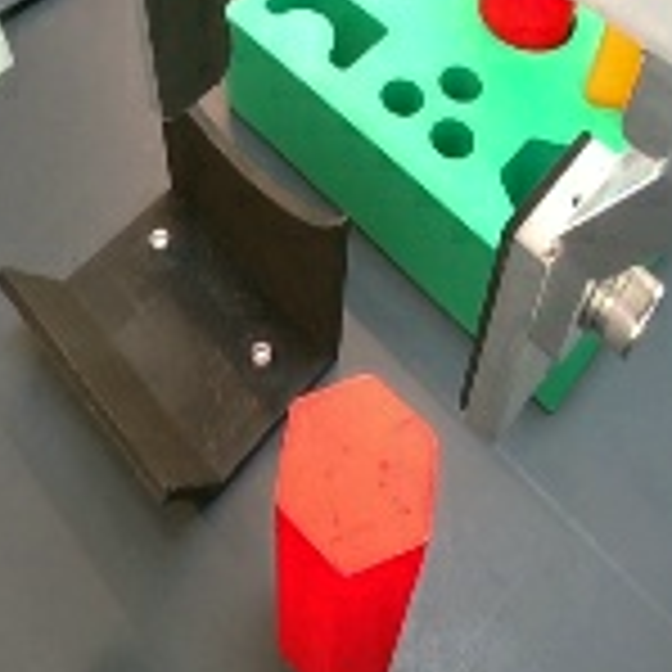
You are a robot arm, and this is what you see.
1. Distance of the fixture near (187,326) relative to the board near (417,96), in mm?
My estimate is 147 millimeters.
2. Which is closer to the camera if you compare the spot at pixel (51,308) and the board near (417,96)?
The spot at pixel (51,308) is nearer.
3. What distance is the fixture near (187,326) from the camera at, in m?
The depth is 0.339 meters.
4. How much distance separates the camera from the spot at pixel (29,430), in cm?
The camera is 31.6 centimeters from the spot at pixel (29,430).
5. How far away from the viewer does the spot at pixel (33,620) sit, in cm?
27.8 centimeters or so.
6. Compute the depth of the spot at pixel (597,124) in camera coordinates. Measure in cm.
About 35.6 centimeters.
